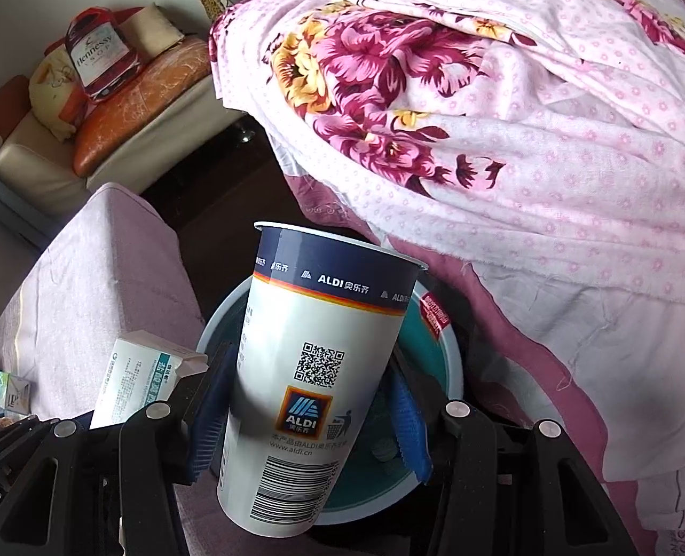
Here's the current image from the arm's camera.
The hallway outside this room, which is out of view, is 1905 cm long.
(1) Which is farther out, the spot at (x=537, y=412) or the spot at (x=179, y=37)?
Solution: the spot at (x=179, y=37)
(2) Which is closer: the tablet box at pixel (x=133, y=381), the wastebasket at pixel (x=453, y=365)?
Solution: the tablet box
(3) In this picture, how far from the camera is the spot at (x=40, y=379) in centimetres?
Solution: 26.1 cm
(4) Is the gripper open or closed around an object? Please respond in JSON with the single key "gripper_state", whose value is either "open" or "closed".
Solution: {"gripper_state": "closed"}
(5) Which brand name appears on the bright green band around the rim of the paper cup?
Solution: The band is dark blue rather than bright green, and it bears the name ALDI.
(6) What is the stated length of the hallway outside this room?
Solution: The hallway is stated to be 1905 cm long.
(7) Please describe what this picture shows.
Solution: A gripper holds a paper cup above a round teal bin, beside a bed with floral bedding, with a small box on a cloth-covered surface and a cushioned sofa in the background.
